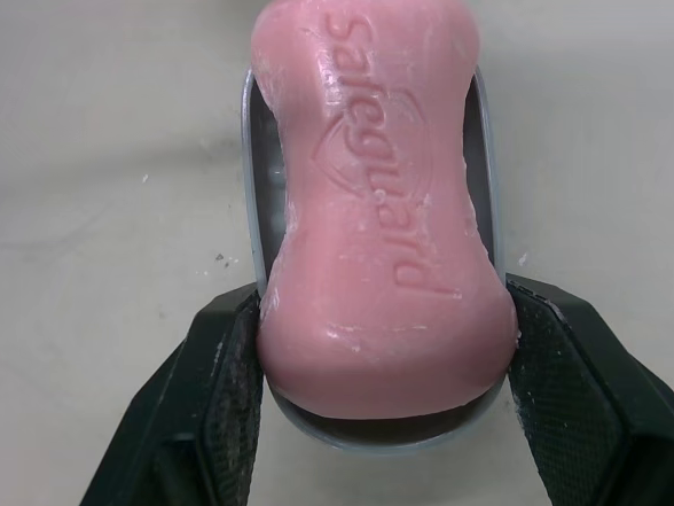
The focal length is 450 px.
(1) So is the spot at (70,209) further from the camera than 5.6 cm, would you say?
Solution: yes
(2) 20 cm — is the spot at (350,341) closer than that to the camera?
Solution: yes
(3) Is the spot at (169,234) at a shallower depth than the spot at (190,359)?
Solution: no
